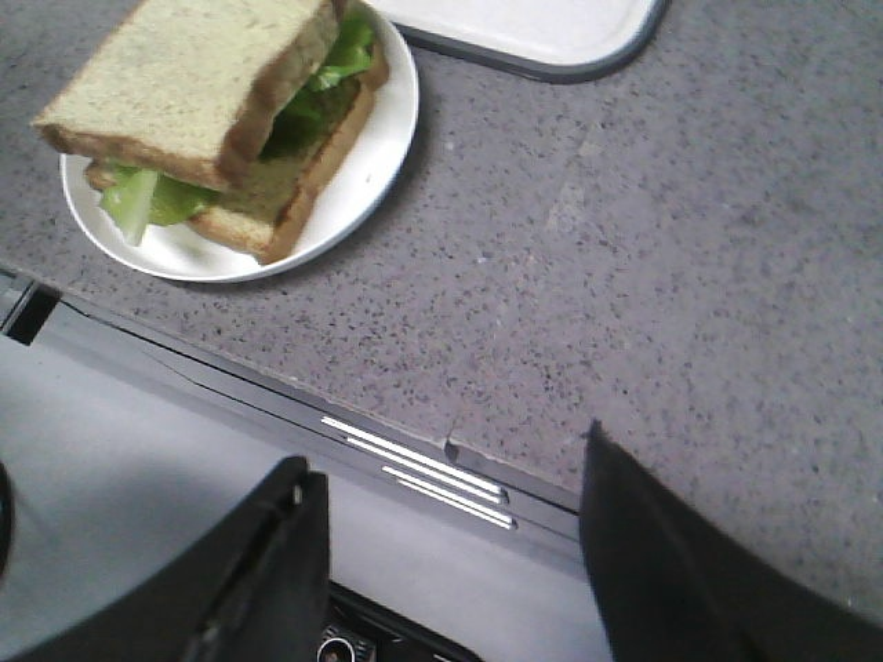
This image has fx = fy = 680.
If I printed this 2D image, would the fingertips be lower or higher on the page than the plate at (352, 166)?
lower
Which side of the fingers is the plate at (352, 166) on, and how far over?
1.9 inches left
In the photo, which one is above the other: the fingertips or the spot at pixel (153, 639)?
the fingertips
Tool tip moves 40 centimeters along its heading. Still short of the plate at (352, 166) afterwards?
no
